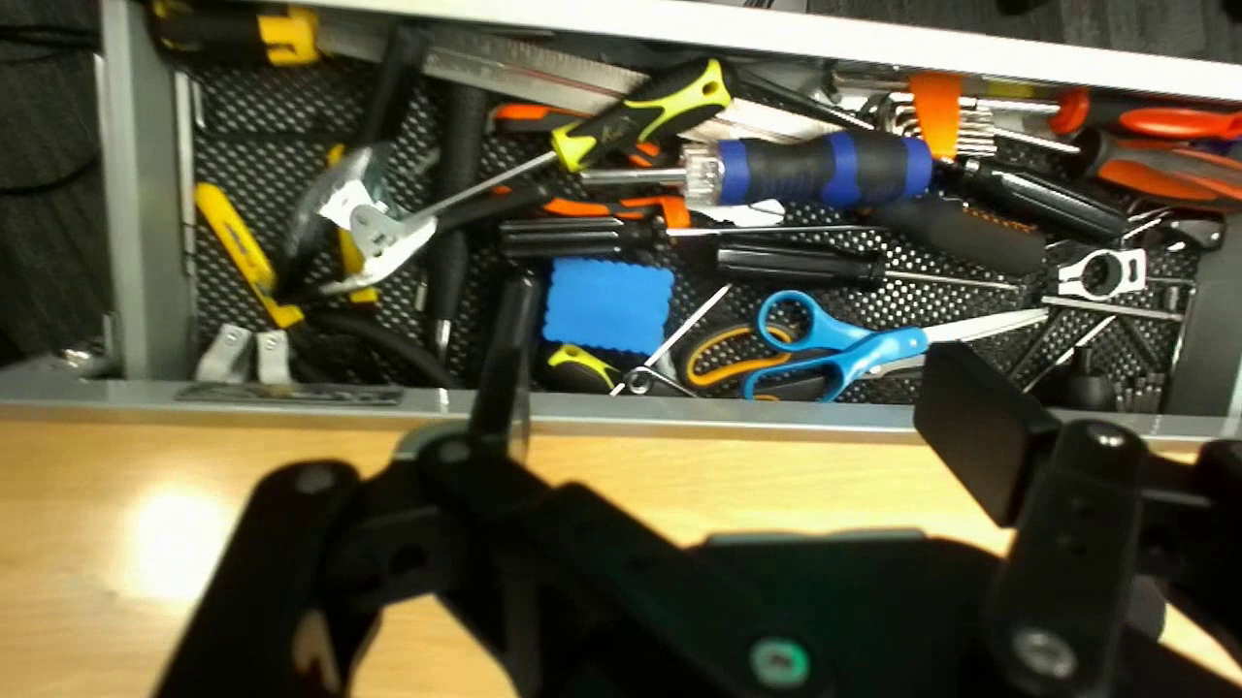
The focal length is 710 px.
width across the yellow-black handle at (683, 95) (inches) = 1
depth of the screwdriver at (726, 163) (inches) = 15
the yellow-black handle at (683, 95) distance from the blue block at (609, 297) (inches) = 5
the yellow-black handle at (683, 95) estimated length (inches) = 4
